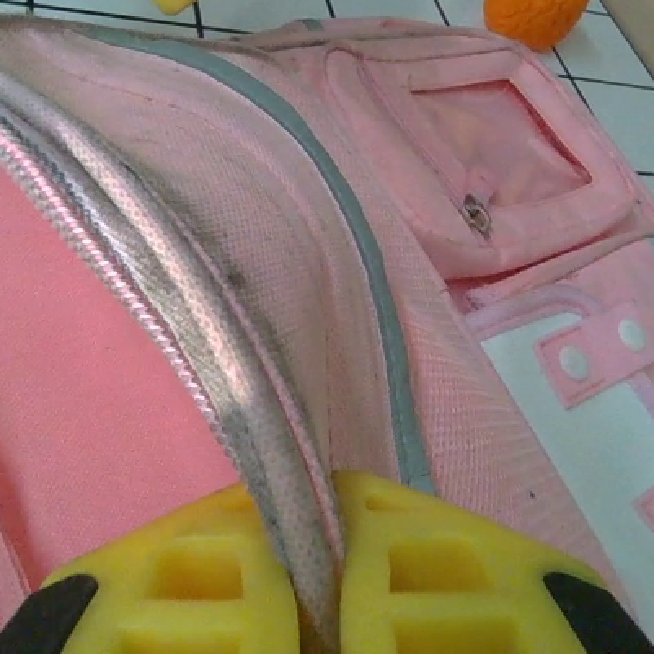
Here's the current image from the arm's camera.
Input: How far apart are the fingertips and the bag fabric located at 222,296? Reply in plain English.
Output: Straight-line range from the fingertips to the bag fabric located at 222,296: 3.6 cm.
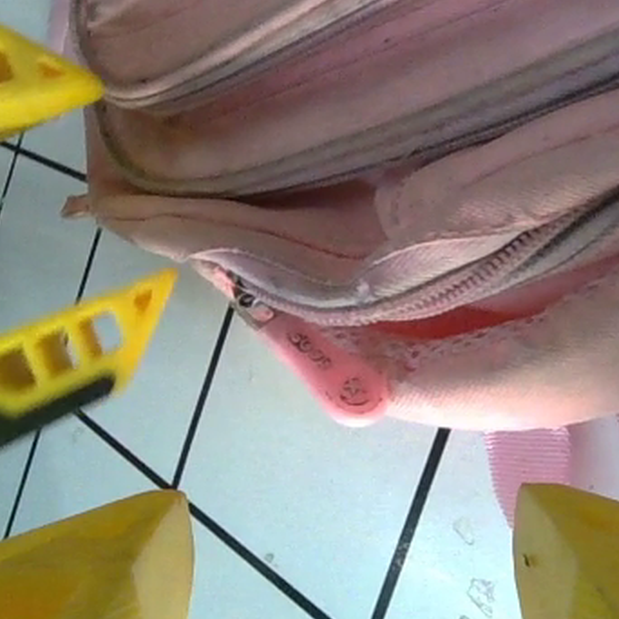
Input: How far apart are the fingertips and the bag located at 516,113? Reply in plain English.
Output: Straight-line range from the fingertips to the bag located at 516,113: 9.3 cm.
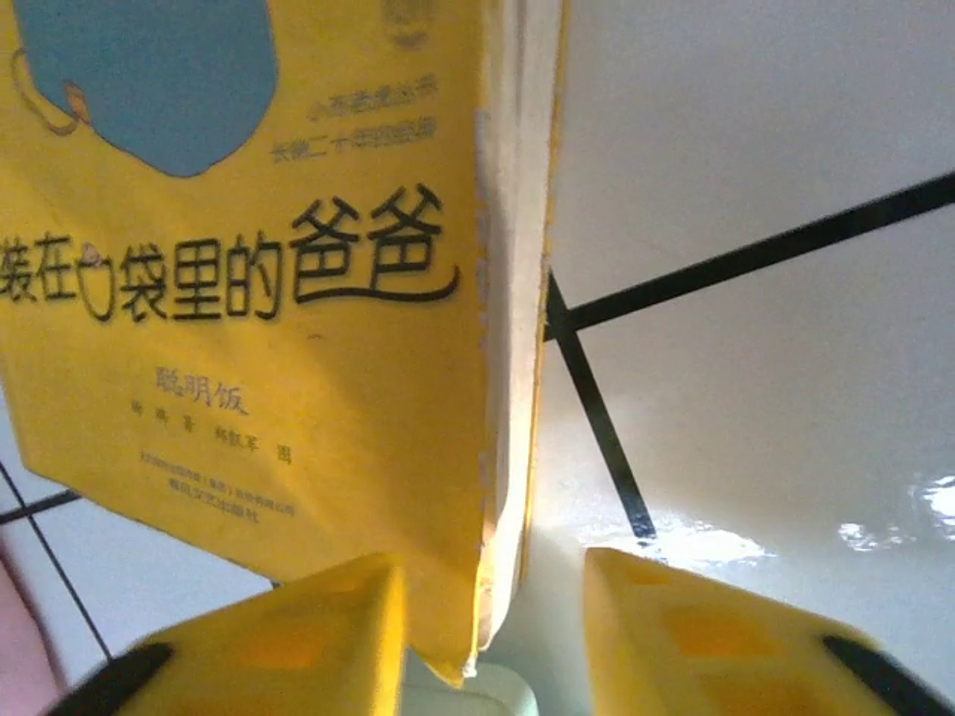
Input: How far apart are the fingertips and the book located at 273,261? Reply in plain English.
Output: Straight-line range from the fingertips to the book located at 273,261: 6.2 cm.
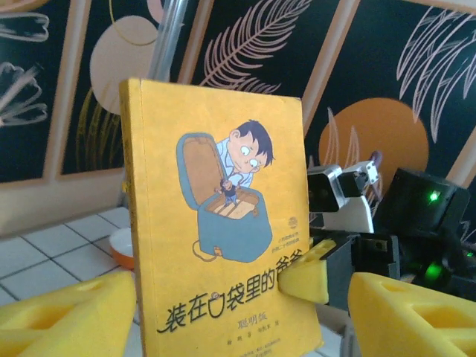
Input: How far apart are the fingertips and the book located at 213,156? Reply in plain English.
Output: Straight-line range from the fingertips to the book located at 213,156: 11.8 cm.
